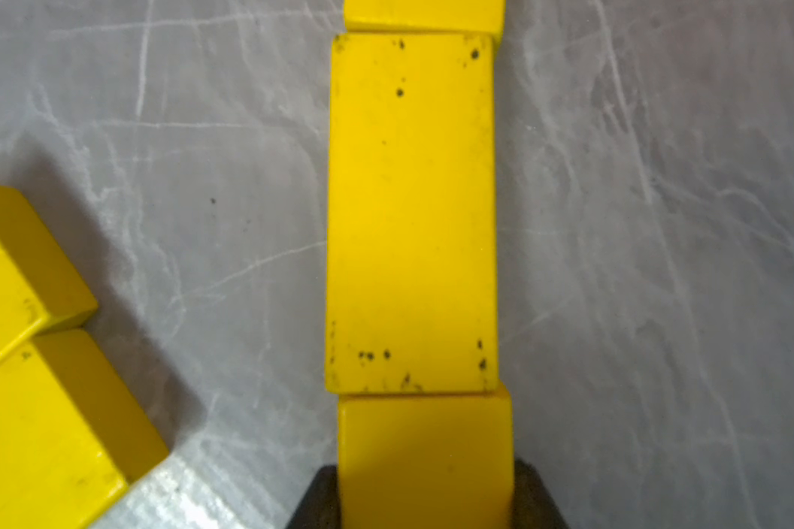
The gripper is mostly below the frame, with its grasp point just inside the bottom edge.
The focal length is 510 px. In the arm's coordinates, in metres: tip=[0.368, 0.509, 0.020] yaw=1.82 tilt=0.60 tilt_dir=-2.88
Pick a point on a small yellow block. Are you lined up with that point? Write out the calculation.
Small yellow block: pixel (427, 453)
Spot straight below the gripper: (432, 494)
Offset right in the image ≈ -0.001 m
Offset up in the image ≈ 0.009 m
Image right, in the arm's axes = (cos(yaw), sin(yaw)) = (cos(1.82), sin(1.82)) = (-0.247, 0.969)
Image up, in the arm's axes = (-sin(yaw), cos(yaw)) = (-0.969, -0.247)
Move = offset right · image right + offset up · image up = -0.001 · (-0.247, 0.969) + 0.009 · (-0.969, -0.247) = (-0.008, -0.003) m
Goal = tip + move = (0.368, 0.509) + (-0.008, -0.003) = (0.360, 0.506) m
Length of the move = √((-0.008)² + (-0.003)²) = 0.009 m
Lined up (within 0.02 m)? 0.009 < 0.02, so yes
